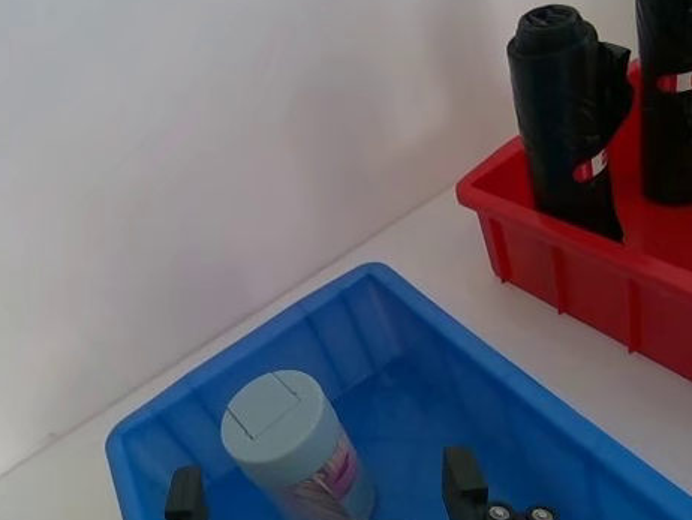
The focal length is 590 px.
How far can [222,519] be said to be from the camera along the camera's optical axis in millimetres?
313

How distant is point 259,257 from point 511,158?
18.2cm

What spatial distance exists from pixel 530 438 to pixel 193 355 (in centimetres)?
25.7

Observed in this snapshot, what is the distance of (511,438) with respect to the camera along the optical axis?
272 millimetres

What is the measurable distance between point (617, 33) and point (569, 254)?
0.968 feet

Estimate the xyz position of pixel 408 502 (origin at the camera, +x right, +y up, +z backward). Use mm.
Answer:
(31, -121, -291)

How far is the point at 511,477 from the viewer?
0.931 feet

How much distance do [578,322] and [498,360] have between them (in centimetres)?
12.0

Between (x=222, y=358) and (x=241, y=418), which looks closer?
(x=241, y=418)

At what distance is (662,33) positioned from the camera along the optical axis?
12.66 inches

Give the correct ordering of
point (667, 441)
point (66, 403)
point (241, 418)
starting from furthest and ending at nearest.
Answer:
point (66, 403) → point (667, 441) → point (241, 418)

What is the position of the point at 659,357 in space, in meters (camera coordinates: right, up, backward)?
(0.159, -0.050, -0.310)

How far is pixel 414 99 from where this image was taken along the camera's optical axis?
44.3cm

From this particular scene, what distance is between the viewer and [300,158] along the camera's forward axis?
0.414 meters

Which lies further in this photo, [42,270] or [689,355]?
[42,270]

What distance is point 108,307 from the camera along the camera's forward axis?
381mm

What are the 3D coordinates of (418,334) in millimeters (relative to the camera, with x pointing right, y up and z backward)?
(37, -39, -311)

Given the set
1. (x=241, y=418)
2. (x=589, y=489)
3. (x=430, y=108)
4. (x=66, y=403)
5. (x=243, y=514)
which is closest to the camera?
(x=589, y=489)

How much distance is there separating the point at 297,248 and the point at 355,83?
4.87 inches

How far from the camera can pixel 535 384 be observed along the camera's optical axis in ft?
0.786

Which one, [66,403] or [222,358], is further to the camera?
[66,403]

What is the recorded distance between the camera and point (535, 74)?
0.277m

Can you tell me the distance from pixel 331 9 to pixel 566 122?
0.181m
